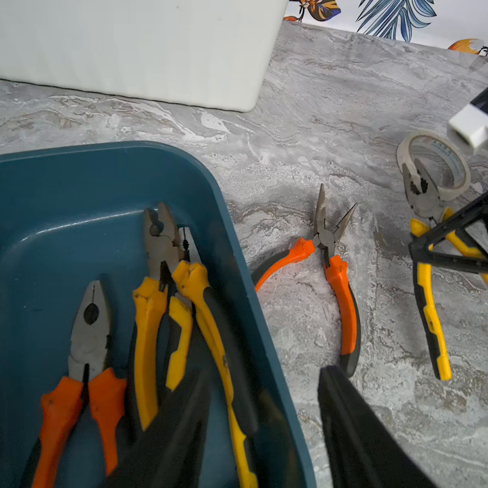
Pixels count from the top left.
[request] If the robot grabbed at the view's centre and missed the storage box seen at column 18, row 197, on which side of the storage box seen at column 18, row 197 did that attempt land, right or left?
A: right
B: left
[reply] A
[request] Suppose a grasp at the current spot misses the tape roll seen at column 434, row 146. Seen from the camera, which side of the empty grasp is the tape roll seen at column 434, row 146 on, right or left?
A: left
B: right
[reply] B
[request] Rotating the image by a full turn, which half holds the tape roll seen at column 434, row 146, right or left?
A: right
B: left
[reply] A
